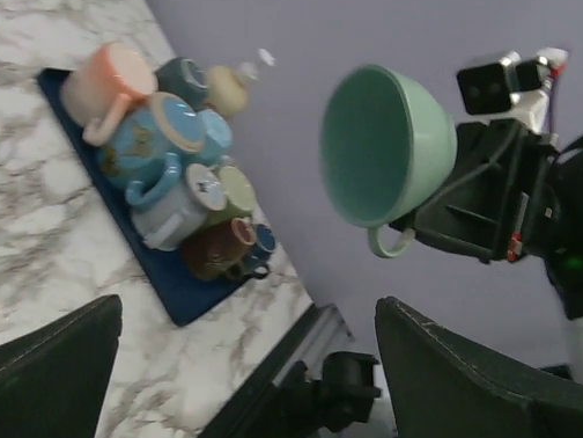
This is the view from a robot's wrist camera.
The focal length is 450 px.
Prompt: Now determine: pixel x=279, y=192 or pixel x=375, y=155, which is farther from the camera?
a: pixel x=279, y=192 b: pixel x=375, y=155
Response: a

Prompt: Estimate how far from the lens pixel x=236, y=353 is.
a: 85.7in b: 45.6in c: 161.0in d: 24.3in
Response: d

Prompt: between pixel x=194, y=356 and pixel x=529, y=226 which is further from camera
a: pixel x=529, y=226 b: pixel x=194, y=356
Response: b

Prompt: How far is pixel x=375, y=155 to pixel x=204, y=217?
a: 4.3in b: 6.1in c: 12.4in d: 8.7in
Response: c

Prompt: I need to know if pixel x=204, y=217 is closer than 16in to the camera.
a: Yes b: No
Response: b

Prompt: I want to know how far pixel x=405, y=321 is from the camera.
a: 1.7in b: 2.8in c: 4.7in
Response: c

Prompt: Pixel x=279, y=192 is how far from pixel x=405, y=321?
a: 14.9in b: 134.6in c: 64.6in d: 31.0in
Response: d

